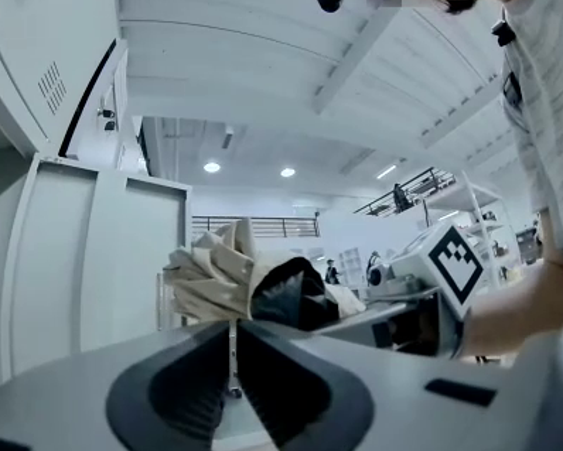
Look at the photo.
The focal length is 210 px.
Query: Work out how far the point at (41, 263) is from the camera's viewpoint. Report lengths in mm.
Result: approximately 154 mm
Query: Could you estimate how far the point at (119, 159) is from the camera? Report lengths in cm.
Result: approximately 50.0 cm
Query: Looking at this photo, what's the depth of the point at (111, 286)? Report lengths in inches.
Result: approximately 8.1 in
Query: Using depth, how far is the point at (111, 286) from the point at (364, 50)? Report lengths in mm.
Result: approximately 1972 mm
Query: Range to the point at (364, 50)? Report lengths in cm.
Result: approximately 132.8 cm
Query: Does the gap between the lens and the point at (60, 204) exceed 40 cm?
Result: no
